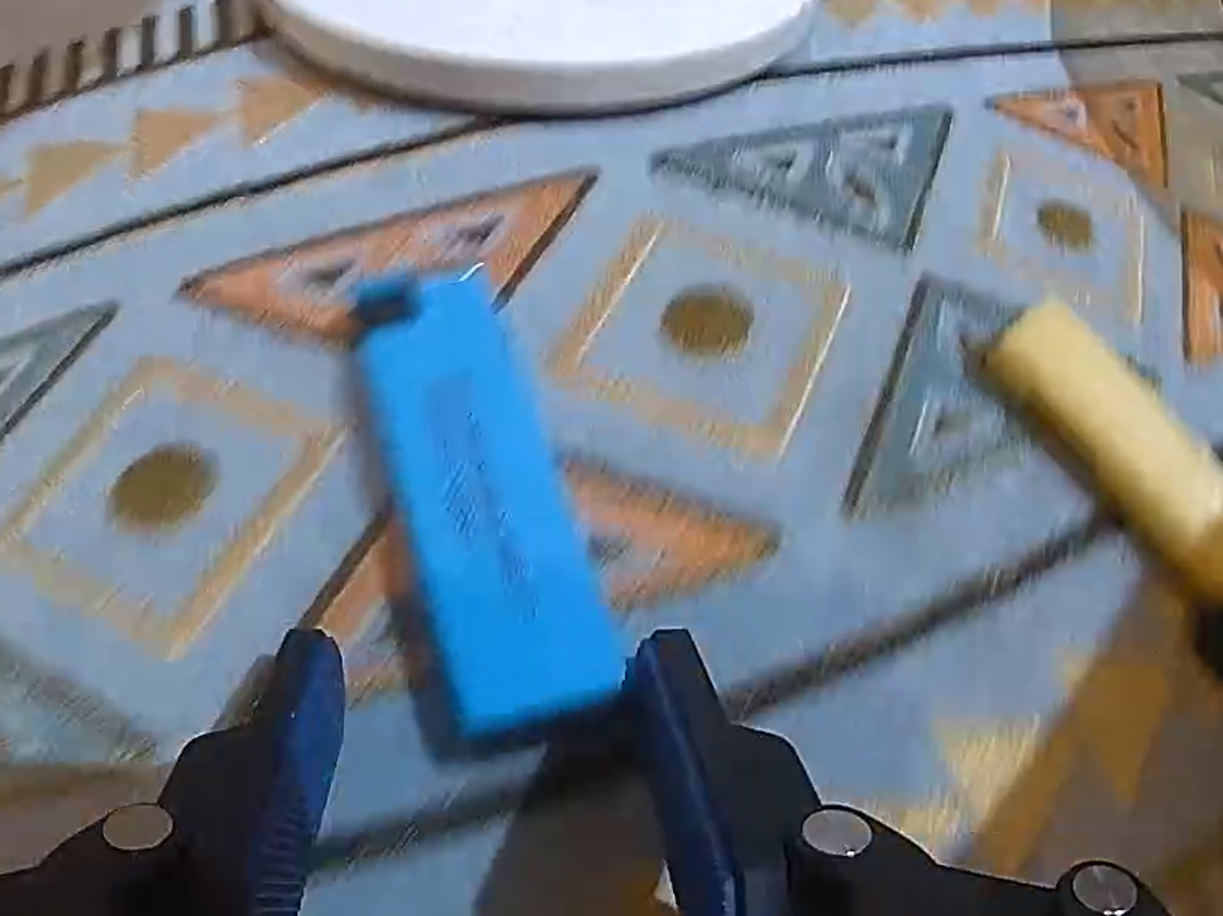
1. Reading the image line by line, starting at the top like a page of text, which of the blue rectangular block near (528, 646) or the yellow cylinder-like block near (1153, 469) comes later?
The blue rectangular block
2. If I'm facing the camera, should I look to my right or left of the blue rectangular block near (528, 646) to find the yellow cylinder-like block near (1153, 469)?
Left
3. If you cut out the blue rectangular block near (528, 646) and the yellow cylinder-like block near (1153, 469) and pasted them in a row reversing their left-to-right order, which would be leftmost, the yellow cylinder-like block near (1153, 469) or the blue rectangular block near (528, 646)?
The yellow cylinder-like block
